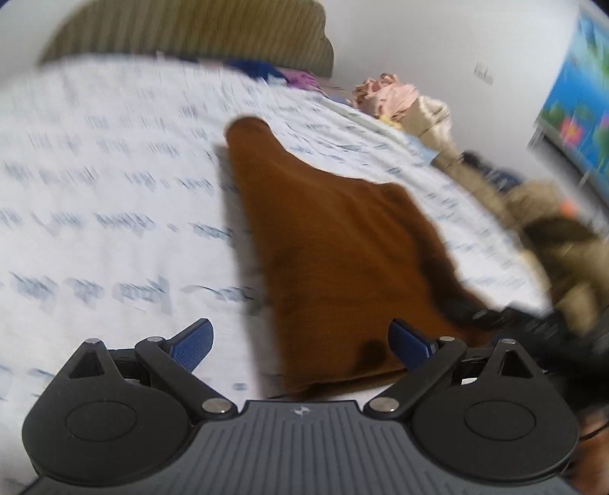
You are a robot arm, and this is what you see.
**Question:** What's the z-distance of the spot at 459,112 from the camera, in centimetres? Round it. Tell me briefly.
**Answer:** The camera is separated from the spot at 459,112 by 173 cm.

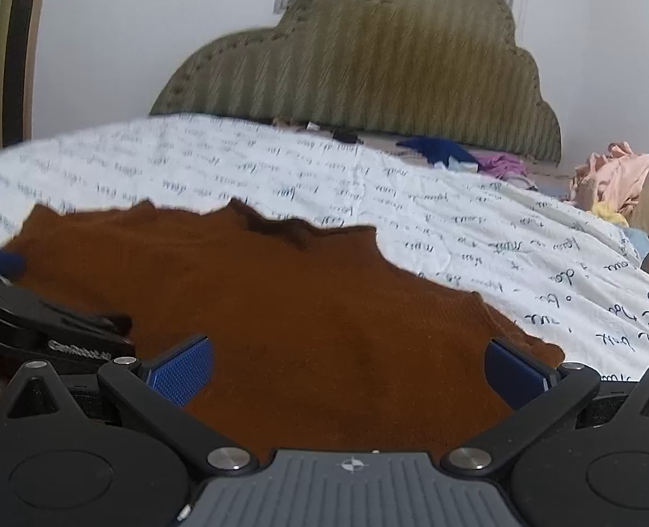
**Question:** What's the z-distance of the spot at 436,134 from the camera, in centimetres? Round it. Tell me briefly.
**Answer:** The camera is separated from the spot at 436,134 by 166 cm.

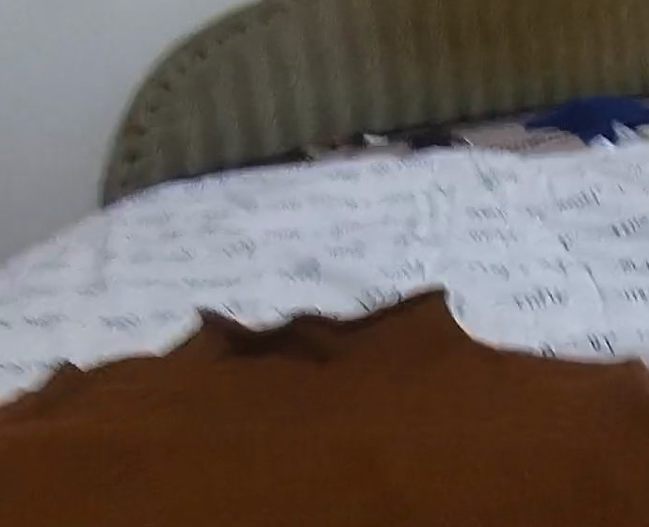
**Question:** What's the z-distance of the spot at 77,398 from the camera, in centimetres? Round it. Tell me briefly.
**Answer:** The camera is separated from the spot at 77,398 by 40 cm.

